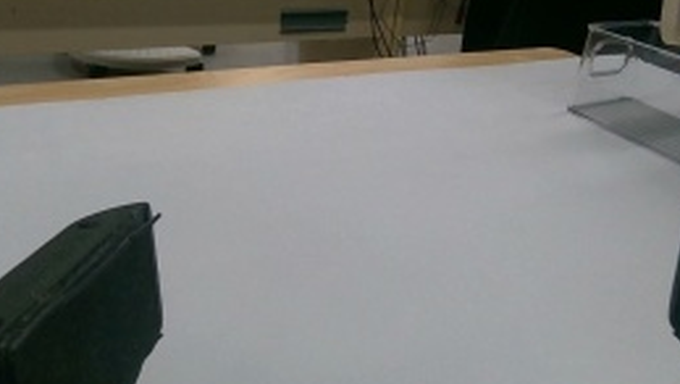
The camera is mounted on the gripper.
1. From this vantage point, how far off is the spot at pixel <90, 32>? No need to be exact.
1379 mm
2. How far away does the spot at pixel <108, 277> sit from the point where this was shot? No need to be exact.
77 mm
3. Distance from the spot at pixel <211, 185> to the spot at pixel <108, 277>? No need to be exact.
249 mm
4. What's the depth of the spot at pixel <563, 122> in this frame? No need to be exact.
469 mm
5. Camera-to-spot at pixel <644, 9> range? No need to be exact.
1343 mm
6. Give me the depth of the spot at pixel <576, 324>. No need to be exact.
248 mm
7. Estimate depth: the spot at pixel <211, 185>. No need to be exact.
322 mm
